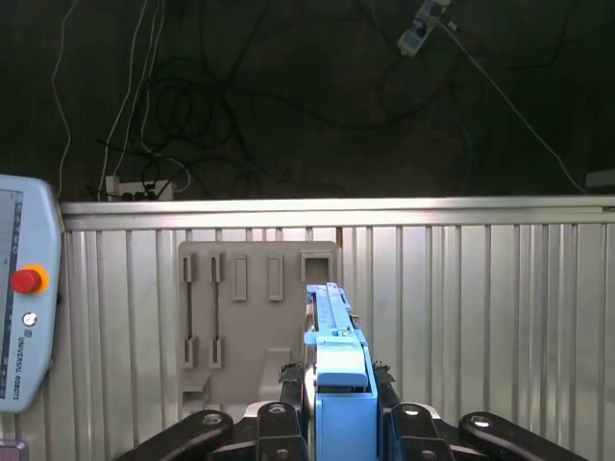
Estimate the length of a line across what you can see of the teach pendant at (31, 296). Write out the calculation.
True size ≈ 28.1 cm
Opposite edges: (31, 179), (31, 403)
Apparent size = 403 − 179 = 224 px
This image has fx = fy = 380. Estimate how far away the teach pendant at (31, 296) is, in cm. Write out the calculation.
Distance from the camera = focal length × true size ÷ apparent size = 380 × 28.1 ÷ 224 = 47.7 cm
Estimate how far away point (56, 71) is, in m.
1.330
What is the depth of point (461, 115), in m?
1.339
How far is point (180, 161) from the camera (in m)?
1.330
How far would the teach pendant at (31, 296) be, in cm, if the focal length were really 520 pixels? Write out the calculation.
Distance from the camera = focal length × true size ÷ apparent size = 520 × 28.1 ÷ 224 = 65.2 cm
